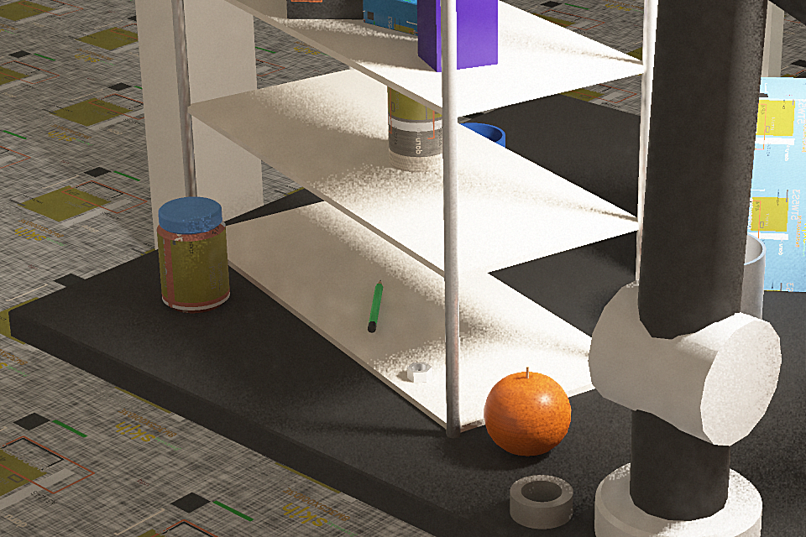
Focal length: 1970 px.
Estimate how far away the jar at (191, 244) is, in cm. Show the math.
Physical span ~ 10.9 cm
Opposite edges: (189, 197), (196, 312)
Span in pixels = sqrt((196 - 189)**2 + (312 - 197)**2) = 115 px
Depth = focal length * physical span / span in pixels = 1970 * 10.9 / 115 = 186.7 cm
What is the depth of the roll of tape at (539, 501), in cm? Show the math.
Physical span ~ 4.8 cm
Opposite edges: (510, 501), (573, 501)
Span in pixels = 573 - 510 = 63 px
Depth = focal length * physical span / span in pixels = 1970 * 4.8 / 63 = 150.1 cm
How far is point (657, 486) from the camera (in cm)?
145.2
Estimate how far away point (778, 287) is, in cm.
188.9
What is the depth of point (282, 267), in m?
1.95
